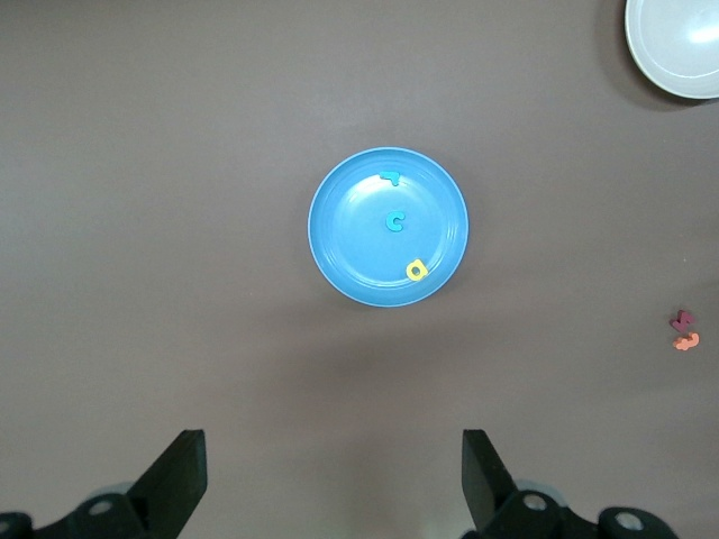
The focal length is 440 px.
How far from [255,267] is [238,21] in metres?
0.30

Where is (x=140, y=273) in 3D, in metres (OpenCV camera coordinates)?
(-0.296, -0.001, 0.578)

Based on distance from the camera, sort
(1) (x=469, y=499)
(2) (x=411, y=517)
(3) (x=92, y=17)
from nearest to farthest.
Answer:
(1) (x=469, y=499), (3) (x=92, y=17), (2) (x=411, y=517)

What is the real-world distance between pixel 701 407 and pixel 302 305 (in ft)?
1.86

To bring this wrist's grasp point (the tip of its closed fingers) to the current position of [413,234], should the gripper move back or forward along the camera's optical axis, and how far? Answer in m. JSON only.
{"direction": "forward", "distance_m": 0.392}

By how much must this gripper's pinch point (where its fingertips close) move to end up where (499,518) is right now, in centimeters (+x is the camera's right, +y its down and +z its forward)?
(4.2, -0.5, -6.4)

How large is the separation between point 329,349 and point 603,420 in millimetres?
395

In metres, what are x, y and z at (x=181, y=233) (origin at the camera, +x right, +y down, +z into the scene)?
(-0.237, -0.054, 0.567)

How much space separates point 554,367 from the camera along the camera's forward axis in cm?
59.0

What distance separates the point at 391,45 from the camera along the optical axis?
521 mm

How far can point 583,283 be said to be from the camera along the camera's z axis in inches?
22.43

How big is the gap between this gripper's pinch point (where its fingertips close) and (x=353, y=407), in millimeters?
458

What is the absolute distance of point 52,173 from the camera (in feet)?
1.82

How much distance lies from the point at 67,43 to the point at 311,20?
0.30 metres

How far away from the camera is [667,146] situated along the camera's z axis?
53.8 centimetres

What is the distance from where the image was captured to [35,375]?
607 millimetres

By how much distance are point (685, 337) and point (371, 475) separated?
1.541 ft

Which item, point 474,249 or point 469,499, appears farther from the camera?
point 474,249

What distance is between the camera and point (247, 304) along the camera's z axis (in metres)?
0.58

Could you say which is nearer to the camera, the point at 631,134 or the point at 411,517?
the point at 631,134

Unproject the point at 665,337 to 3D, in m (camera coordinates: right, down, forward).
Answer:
(0.407, 0.085, 0.580)

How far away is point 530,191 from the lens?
550 millimetres

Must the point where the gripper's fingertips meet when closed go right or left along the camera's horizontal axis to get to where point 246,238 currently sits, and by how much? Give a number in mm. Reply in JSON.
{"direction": "left", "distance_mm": 141}

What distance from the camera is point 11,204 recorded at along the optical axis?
56.5 centimetres

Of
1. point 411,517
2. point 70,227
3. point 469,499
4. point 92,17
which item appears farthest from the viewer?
point 411,517

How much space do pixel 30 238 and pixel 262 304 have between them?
1.045 ft

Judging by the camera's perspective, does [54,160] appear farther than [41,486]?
No
